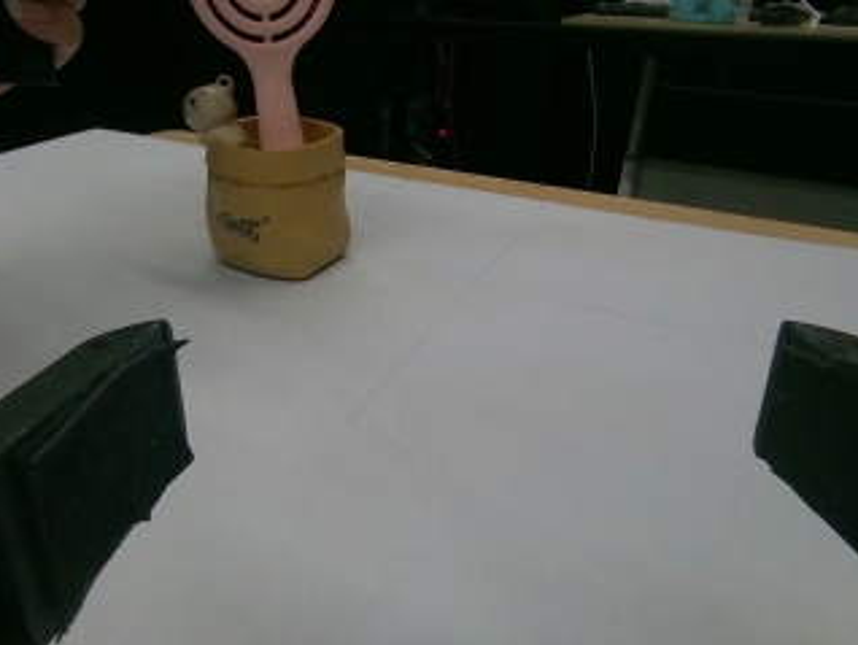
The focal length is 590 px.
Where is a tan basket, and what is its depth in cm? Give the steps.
Location: (276, 190)
Endpoints: (209, 198), (344, 198)
Size in pixels = 344 - 209 = 135 px
Physical size ≈ 7.5 cm
Distance = focal length * physical size / size in pixels = 590 * 7.5 / 135 = 32.8 cm
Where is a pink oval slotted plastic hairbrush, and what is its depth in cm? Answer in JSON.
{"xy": [263, 28], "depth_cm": 27.4}
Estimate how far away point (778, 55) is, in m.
0.951
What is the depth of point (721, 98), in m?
1.482
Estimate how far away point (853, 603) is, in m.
0.167
